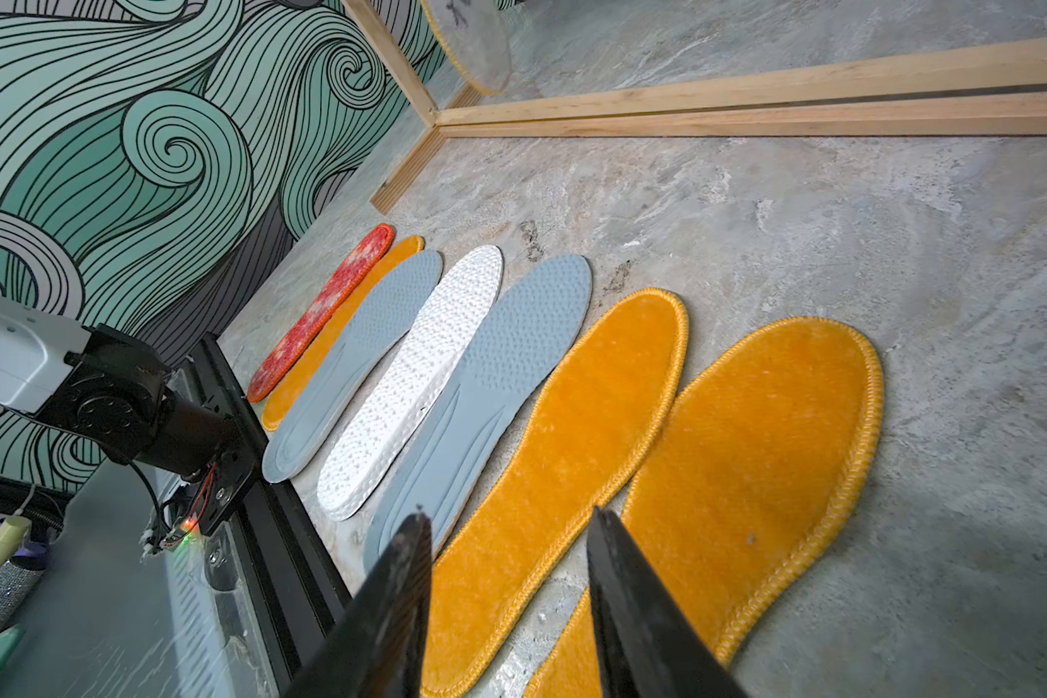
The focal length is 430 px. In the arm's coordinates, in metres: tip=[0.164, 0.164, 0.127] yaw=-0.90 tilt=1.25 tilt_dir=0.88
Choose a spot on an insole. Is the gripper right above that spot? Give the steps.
Insole: pixel (387, 418)
Going straight down, the gripper lands at: (660, 642)
Gap right in the image: about -0.175 m
Gap up in the image: about 0.144 m
Image right, in the arm's axes = (cos(yaw), sin(yaw)) = (cos(-0.90), sin(-0.90)) = (0.622, -0.783)
Image up, in the arm's axes = (-sin(yaw), cos(yaw)) = (0.783, 0.622)
Move = gap right * image right + gap up * image up = -0.175 * (0.622, -0.783) + 0.144 * (0.783, 0.622) = (0.004, 0.227) m
New position = tip + move = (0.164, 0.164) + (0.004, 0.227) = (0.168, 0.391) m
Distance to move = sqrt(0.004^2 + 0.227^2) = 0.227 m
Lined up (within 0.02 m)? 0.227 >= 0.02, so no
